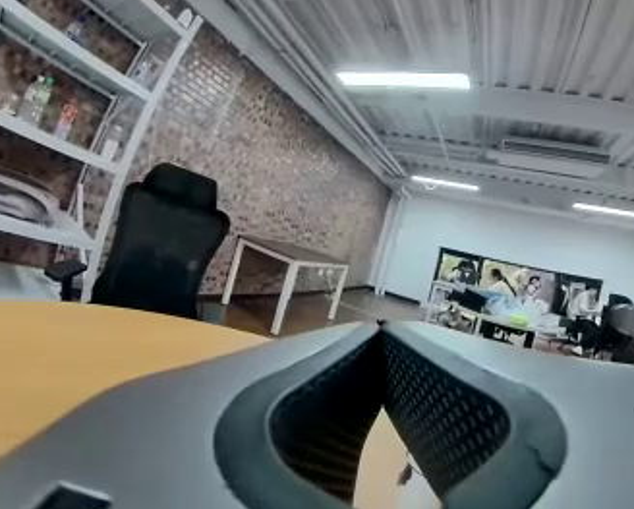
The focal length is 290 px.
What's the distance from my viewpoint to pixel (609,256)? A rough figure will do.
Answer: about 3.6 metres
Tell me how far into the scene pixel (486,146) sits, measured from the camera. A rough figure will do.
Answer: about 3.8 metres
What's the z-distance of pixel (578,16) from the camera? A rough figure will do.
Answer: about 1.0 metres
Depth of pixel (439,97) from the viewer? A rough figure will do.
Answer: about 2.7 metres
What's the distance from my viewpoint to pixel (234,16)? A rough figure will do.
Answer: about 2.1 metres
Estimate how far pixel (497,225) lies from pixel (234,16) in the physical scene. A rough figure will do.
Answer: about 5.1 metres
